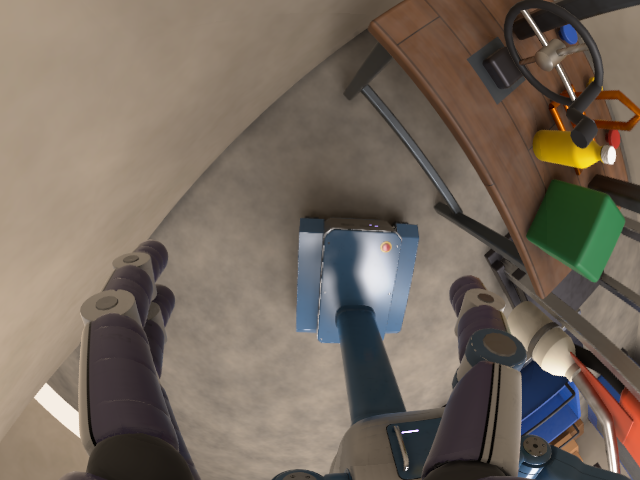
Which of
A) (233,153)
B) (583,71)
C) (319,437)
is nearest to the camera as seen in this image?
(583,71)

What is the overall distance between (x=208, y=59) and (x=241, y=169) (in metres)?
0.86

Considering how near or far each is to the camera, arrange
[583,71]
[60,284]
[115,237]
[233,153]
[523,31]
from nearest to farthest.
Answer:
[523,31]
[583,71]
[60,284]
[115,237]
[233,153]

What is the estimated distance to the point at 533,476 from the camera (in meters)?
0.31

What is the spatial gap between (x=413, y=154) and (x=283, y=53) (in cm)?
63.6

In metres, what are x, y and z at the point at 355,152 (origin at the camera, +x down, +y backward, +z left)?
(-0.401, -1.277, -0.163)

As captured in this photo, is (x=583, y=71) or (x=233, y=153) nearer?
(x=583, y=71)

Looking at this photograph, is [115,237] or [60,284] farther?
[115,237]

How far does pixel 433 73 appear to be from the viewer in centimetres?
44.3

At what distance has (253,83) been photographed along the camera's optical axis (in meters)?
0.76

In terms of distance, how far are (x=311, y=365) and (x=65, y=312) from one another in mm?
1387

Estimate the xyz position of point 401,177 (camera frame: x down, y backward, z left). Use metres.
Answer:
(-0.298, -1.320, -0.388)

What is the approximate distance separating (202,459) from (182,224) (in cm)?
244.9

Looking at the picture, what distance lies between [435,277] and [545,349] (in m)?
0.72

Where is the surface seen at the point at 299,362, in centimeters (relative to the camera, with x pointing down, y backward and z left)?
(75.4, -167.1, 12.6)

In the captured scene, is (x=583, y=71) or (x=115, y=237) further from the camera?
(x=115, y=237)

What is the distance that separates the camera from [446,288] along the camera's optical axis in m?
1.53

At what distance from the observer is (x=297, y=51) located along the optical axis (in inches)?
30.54

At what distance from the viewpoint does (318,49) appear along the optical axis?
0.91 metres

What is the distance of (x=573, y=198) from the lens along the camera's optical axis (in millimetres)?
429

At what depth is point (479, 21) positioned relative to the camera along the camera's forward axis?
401 millimetres

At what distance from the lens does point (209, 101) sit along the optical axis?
2.058 ft

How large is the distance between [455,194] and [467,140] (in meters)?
0.96
